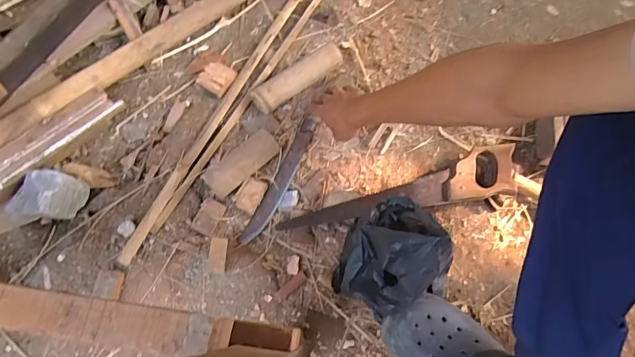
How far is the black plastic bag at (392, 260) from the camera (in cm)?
60.3
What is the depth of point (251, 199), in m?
0.700
